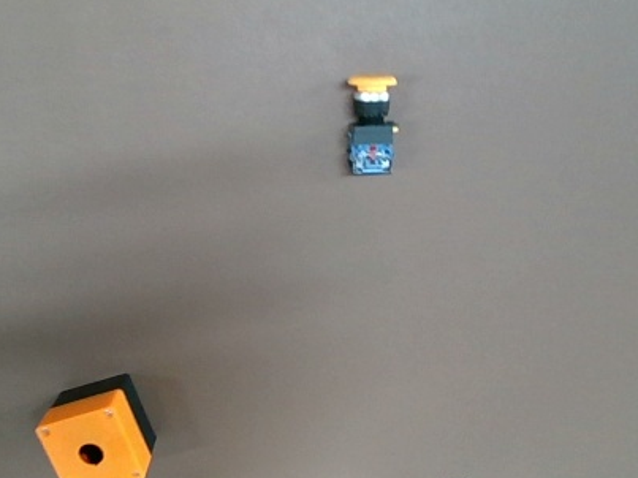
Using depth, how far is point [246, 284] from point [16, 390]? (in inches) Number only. 9.6
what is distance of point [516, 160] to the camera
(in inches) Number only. 21.3
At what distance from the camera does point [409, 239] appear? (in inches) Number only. 21.8
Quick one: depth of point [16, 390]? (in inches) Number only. 22.2
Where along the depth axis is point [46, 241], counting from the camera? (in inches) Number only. 20.9
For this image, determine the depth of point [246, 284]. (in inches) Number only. 21.8
